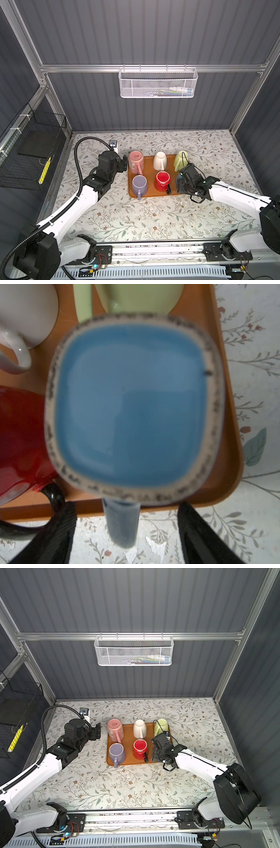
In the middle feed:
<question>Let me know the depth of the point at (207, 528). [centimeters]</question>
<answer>7.4 centimeters</answer>
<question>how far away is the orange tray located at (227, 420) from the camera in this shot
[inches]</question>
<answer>5.5 inches</answer>
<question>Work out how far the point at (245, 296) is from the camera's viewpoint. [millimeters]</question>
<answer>147 millimeters</answer>
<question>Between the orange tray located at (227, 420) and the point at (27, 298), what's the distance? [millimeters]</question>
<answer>193 millimeters</answer>
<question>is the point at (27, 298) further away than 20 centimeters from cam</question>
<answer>no</answer>
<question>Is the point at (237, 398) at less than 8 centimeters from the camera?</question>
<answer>no</answer>
